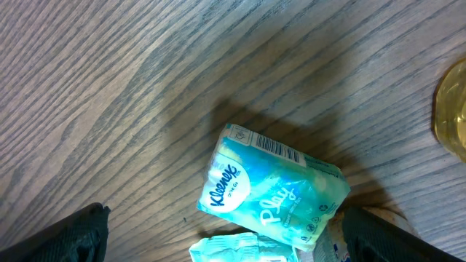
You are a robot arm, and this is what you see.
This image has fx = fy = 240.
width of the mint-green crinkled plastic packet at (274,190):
0.073 m.
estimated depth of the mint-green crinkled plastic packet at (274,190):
0.127 m.
